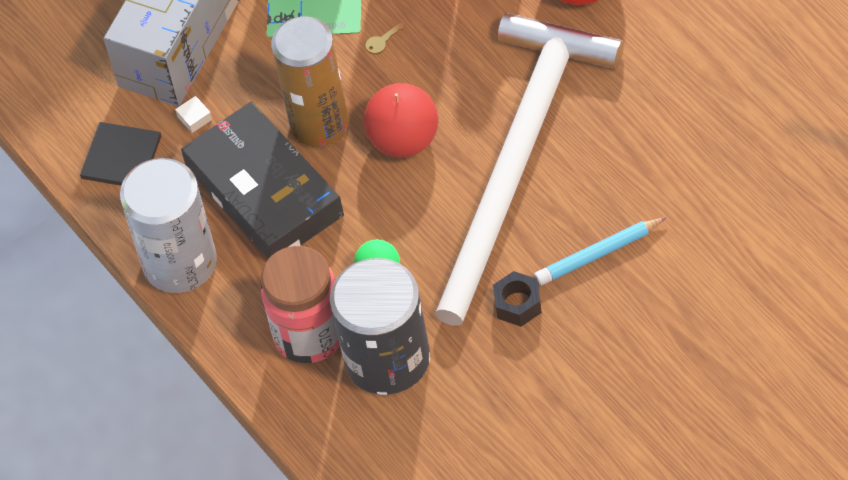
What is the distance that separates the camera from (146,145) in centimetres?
311.4

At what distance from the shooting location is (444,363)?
297.4 centimetres

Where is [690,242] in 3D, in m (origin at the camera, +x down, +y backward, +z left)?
(0.002, -3.014, -0.230)

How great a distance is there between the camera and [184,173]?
295.5 centimetres

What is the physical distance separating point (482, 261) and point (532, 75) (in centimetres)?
19.7

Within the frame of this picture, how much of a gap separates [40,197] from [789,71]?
104.0 cm

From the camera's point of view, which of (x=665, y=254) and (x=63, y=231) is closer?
(x=665, y=254)

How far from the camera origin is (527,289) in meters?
2.992

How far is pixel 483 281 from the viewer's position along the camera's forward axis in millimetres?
3013

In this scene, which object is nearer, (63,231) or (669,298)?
(669,298)

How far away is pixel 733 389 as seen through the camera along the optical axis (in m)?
2.934

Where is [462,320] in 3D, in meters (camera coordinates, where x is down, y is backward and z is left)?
(0.069, -2.978, -0.033)

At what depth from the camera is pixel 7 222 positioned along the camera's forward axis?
3809 mm

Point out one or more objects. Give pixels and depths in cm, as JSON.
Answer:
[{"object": "box", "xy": [262, 181], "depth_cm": 305.1}, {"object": "key", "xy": [381, 41], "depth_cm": 315.4}]

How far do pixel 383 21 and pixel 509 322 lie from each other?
34.3 centimetres

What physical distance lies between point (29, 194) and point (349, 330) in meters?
0.999

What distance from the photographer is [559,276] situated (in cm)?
300.2

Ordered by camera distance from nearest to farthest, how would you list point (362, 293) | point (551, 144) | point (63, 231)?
point (362, 293)
point (551, 144)
point (63, 231)
